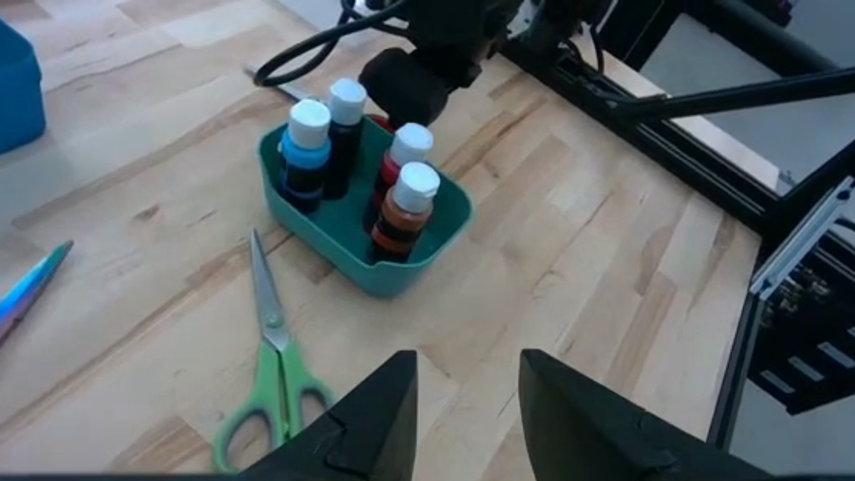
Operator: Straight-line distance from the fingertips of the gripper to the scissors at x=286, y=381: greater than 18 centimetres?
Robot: Yes.
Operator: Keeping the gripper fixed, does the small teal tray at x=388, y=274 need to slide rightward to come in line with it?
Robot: Yes.
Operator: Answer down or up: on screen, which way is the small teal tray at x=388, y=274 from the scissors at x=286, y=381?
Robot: Up.
